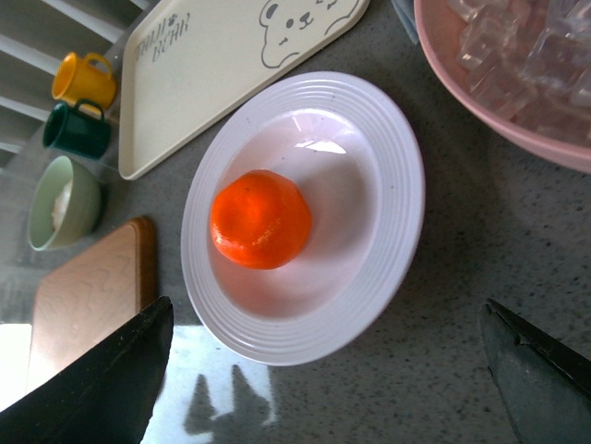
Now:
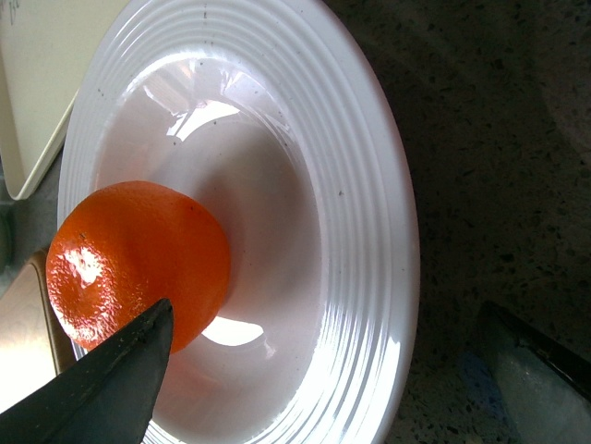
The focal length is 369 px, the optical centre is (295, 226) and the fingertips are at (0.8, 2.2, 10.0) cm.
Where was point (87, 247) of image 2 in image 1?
[249, 196]
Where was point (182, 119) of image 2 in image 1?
[293, 145]
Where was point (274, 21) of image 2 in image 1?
[373, 109]
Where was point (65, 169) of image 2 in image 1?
[205, 160]
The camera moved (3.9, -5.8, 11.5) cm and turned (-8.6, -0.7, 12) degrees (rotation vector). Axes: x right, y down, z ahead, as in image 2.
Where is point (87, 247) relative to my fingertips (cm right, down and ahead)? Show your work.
Match in image 1: (249, 196)
Lens distortion: small
With the camera's turn undone = (249, 196) rotated by (8.6, 0.7, -12) degrees = (241, 150)
Shift in x = 241 - 87 = 154 px
Pixels from centre = 241 - 295 = -54 px
Depth = (focal length * move right - pixels from centre * move ahead) / shift = (369 * 3.9 - (-54) * 11.5) / 154 = (1439.1 - (-621)) / 154 = 2060.1 / 154 = 13.4 cm
Right of the camera = (x - centre x) * depth / focal length = (87 - 295) * 13.4 / 369 = -7.6 cm
Down from the camera = (y - centre y) * depth / focal length = (247 - 226) * 13.4 / 369 = 0.8 cm
From the fingertips = (right, down, depth) - fingertips = (-7.6, 0.8, 13.4) - (0.8, 2.2, 10.0) = (-8.4, -1.4, 3.4) cm
Is that point where the fingertips would close? no
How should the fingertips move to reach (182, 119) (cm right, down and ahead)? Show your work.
Match in image 1: (293, 145)
Lens distortion: small
With the camera's turn undone = (293, 145) rotated by (8.6, 0.7, -12) degrees = (274, 87)
Shift in x = 274 - 182 = 92 px
Pixels from centre = 274 - 295 = -21 px
Depth = (focal length * move right - pixels from centre * move ahead) / shift = (369 * 3.9 - (-21) * 11.5) / 92 = (1439.1 - (-241.5)) / 92 = 1680.6 / 92 = 18.3 cm
Right of the camera = (x - centre x) * depth / focal length = (182 - 295) * 18.3 / 369 = -5.6 cm
Down from the camera = (y - centre y) * depth / focal length = (119 - 226) * 18.3 / 369 = -5.3 cm
From the fingertips = (right, down, depth) - fingertips = (-5.6, -5.3, 18.3) - (0.8, 2.2, 10.0) = (-6.4, -7.5, 8.3) cm
Is that point where the fingertips would close? no
